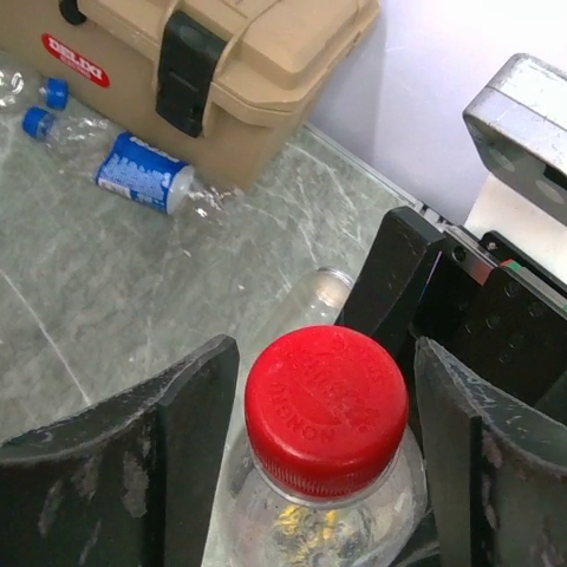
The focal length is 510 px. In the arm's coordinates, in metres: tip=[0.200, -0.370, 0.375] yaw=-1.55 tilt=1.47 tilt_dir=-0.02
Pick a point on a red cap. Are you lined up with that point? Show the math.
Red cap: pixel (327, 404)
Spot straight below the gripper: (170, 519)
Offset right in the picture ≈ -0.013 m (measured in the arm's xy plane; from this camera angle, the point appears right of the landing spot)
Offset up in the picture ≈ -0.032 m (measured in the arm's xy plane; from this camera angle, the point appears above the landing spot)
Picture right, in the arm's axes = (cos(yaw), sin(yaw)) = (cos(-1.55), sin(-1.55)) = (0.021, -1.000)
Picture up, in the arm's axes = (-sin(yaw), cos(yaw)) = (1.000, 0.021)
Move = offset right × picture right + offset up × picture up = -0.013 × (0.021, -1.000) + (-0.032) × (1.000, 0.021) = (-0.032, 0.012) m
Goal = tip + move = (0.200, -0.370) + (-0.032, 0.012) = (0.168, -0.358) m
Distance to move = √((-0.032)² + 0.012²) = 0.034 m
Lined up (within 0.02 m)? 0.034 ≥ 0.02, so no
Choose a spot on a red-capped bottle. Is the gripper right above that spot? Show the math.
Red-capped bottle: pixel (324, 489)
Spot straight below the gripper: (170, 519)
Offset right in the picture ≈ -0.010 m (measured in the arm's xy plane; from this camera angle, the point appears right of the landing spot)
Offset up in the picture ≈ -0.046 m (measured in the arm's xy plane; from this camera angle, the point appears above the landing spot)
Picture right, in the arm's axes = (cos(yaw), sin(yaw)) = (cos(-1.55), sin(-1.55)) = (0.021, -1.000)
Picture up, in the arm's axes = (-sin(yaw), cos(yaw)) = (1.000, 0.021)
Move = offset right × picture right + offset up × picture up = -0.010 × (0.021, -1.000) + (-0.046) × (1.000, 0.021) = (-0.046, 0.009) m
Goal = tip + move = (0.200, -0.370) + (-0.046, 0.009) = (0.154, -0.361) m
Distance to move = √((-0.046)² + 0.009²) = 0.047 m
Lined up (within 0.02 m)? 0.047 ≥ 0.02, so no
